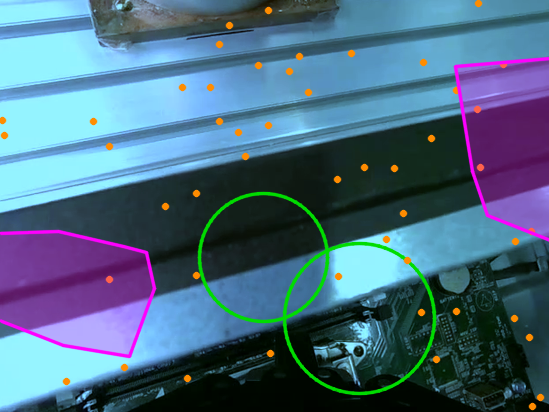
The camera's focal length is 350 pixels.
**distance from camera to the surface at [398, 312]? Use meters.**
Seen from the camera, the surface at [398, 312] lies at a depth of 0.195 meters.

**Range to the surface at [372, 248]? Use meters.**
The surface at [372, 248] appears at a camera distance of 0.041 meters.

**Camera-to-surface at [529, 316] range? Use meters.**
The range from the camera to the surface at [529, 316] is 0.224 meters.

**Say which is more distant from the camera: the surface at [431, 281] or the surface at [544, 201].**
As for the surface at [431, 281] and the surface at [544, 201], the farther away is the surface at [431, 281].

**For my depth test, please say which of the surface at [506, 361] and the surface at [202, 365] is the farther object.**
Ranking the surface at [506, 361] and the surface at [202, 365] by depth, the farther comes out as the surface at [506, 361].

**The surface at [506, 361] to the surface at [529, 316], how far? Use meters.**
The straight-line distance between the surface at [506, 361] and the surface at [529, 316] is 0.042 meters.

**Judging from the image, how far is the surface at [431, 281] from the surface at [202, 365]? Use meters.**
The vector from the surface at [431, 281] to the surface at [202, 365] has a length of 0.135 meters.

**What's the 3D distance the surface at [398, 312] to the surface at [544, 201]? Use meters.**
The vector from the surface at [398, 312] to the surface at [544, 201] has a length of 0.163 meters.

